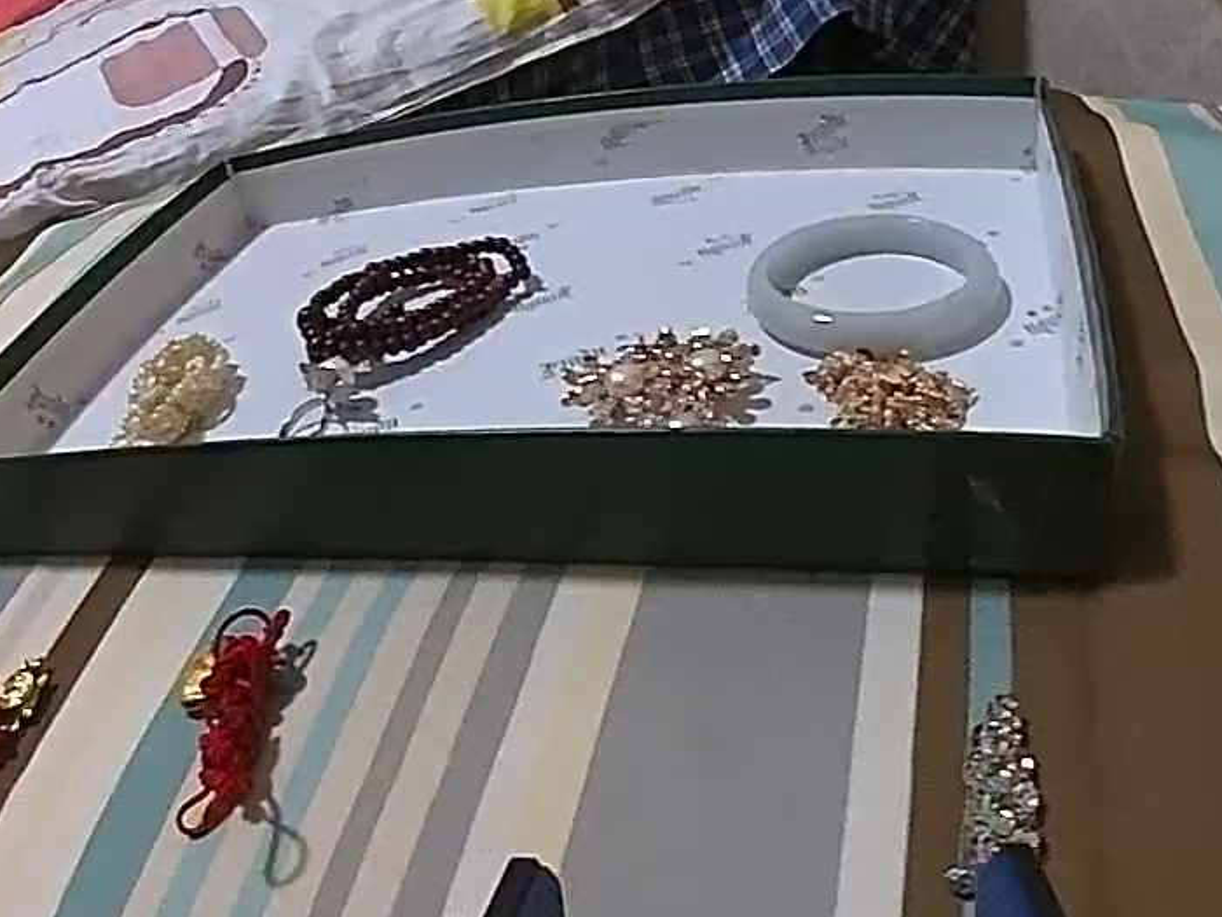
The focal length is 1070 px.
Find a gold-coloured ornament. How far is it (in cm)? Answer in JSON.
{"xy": [674, 381], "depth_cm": 24.9}
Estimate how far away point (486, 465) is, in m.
0.203
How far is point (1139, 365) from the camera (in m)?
0.248
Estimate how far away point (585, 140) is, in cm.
35.9
